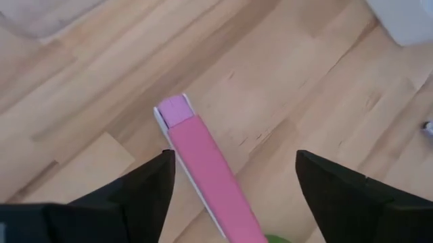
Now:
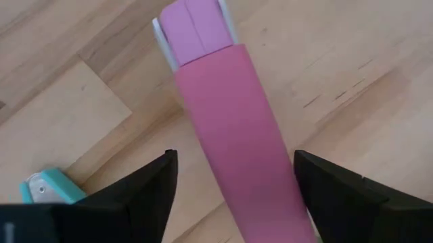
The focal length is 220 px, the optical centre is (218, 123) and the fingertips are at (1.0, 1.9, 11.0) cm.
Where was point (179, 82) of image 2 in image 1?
[168, 136]
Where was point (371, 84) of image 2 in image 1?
[275, 128]
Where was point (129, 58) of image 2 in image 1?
[134, 128]
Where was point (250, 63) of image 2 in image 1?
[201, 124]
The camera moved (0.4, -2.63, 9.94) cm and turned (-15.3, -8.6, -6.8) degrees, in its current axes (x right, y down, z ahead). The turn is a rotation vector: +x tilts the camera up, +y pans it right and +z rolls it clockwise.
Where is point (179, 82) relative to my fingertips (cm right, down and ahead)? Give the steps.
Same point in image 1: (168, 136)
Lens distortion: small
Without the rotation = (168, 136) rotated by (15.3, 8.6, 6.8) degrees = (204, 73)
Parallax in x = 204 - 179 = 25 px
Pixels from centre = 204 - 218 = -14 px
Depth = (focal length · move right - pixels from centre · move ahead) / parallax = (220 · 0.4 - (-14) · 9.94) / 25 = (88 - (-139.16)) / 25 = 227.16 / 25 = 9.1 cm
Right of the camera = (x - centre x) · depth / focal length = (179 - 218) · 9.1 / 220 = -1.6 cm
Down from the camera = (y - centre y) · depth / focal length = (82 - 123) · 9.1 / 220 = -1.7 cm
From the fingertips = (right, down, depth) - fingertips = (-1.6, -1.7, 9.1) - (1.0, 1.9, 11.0) = (-2.6, -3.6, -1.9) cm
Between the fingers? no
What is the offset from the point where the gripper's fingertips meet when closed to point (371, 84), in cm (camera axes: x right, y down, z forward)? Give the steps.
Same point in image 1: (275, 128)
Lens distortion: small
Without the rotation = (275, 128) rotated by (15.3, 8.6, 6.8) degrees = (317, 76)
Parallax in x = 317 - 371 = -54 px
Pixels from centre = 317 - 218 = 99 px
Depth = (focal length · move right - pixels from centre · move ahead) / parallax = (220 · 0.4 - 99 · 9.94) / (-54) = (88 - 984.06) / (-54) = -896.06 / (-54) = 16.6 cm
Right of the camera ≈ 11.8 cm
Down from the camera ≈ -3.0 cm
From the fingertips = (right, down, depth) - fingertips = (11.8, -3.0, 16.6) - (1.0, 1.9, 11.0) = (10.8, -4.9, 5.6) cm
Between the fingers? no
